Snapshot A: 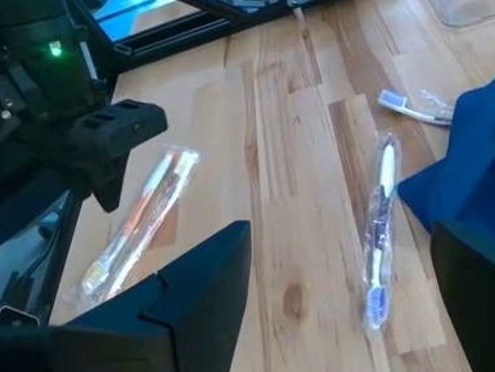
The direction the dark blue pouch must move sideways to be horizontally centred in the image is left.
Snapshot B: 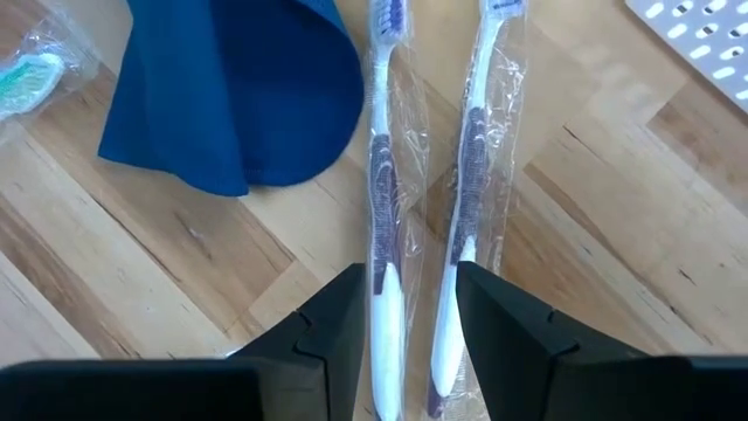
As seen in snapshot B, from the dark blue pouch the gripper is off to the right.
